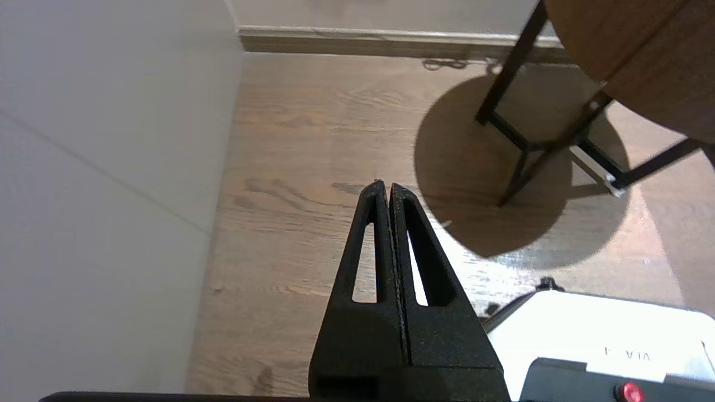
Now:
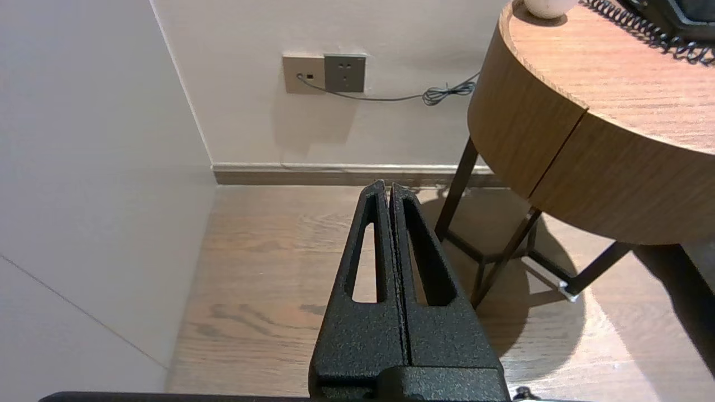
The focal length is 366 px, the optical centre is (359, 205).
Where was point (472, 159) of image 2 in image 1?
[537, 29]
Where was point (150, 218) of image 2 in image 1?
[177, 89]
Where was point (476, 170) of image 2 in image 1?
[538, 41]
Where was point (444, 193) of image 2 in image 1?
[495, 69]
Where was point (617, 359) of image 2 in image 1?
[649, 256]
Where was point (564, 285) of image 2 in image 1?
[612, 179]
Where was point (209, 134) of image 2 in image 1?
out of view
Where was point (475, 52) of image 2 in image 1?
out of view
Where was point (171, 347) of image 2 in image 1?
[211, 215]
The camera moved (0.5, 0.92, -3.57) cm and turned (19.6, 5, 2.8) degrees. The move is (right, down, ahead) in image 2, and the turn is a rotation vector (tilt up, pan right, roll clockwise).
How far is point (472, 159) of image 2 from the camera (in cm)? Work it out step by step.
Same point in image 1: (537, 29)
Lens distortion: small
With the camera's turn undone = (537, 29) rotated by (-19.6, -5, -2.8) degrees = (480, 163)
Shift in x = 480 - 472 = 8 px, too small to triangulate
Estimated depth ~ 73.5 cm
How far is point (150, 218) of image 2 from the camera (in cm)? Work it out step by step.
Same point in image 1: (177, 89)
Lens distortion: small
With the camera's turn undone = (177, 89) rotated by (-19.6, -5, -2.8) degrees = (142, 225)
Shift in x = 142 - 150 = -8 px, too small to triangulate
Estimated depth ~ 68.9 cm
